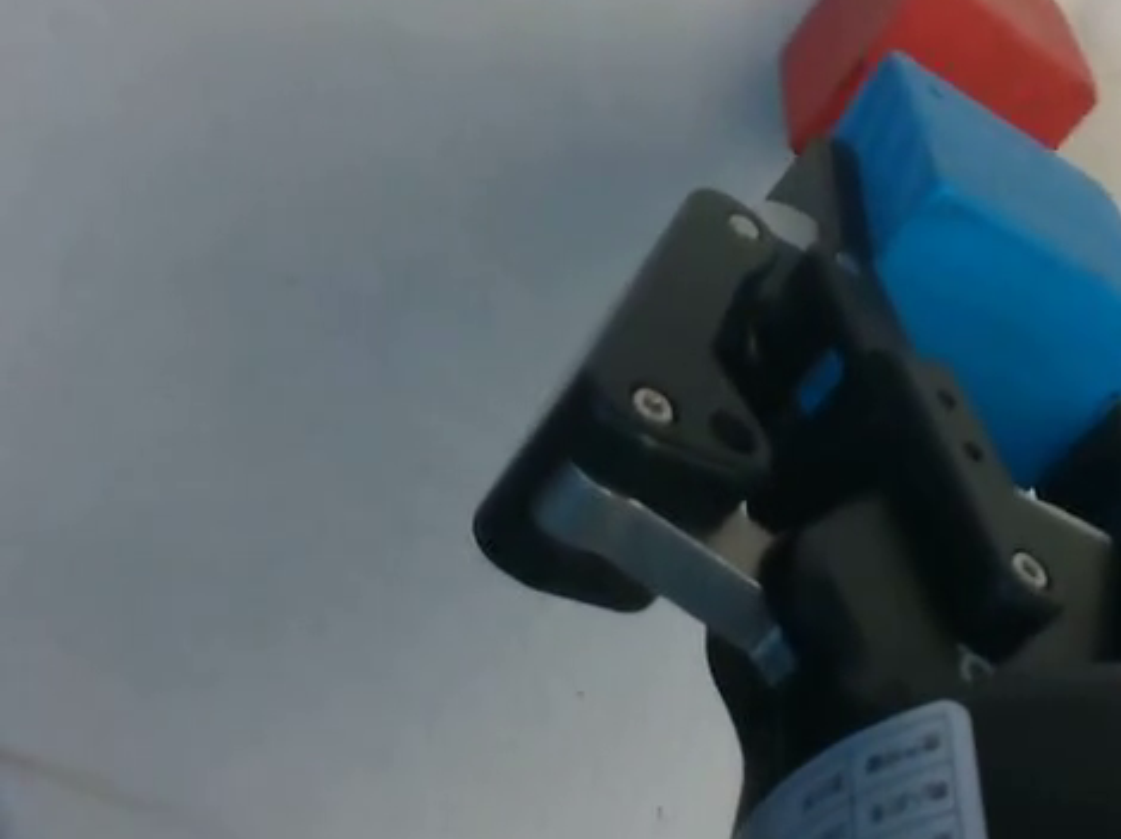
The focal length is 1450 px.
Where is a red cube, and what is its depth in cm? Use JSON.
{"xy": [940, 29], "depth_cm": 30.1}
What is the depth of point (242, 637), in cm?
47.6
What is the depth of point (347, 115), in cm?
36.3
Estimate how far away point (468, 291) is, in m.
0.396
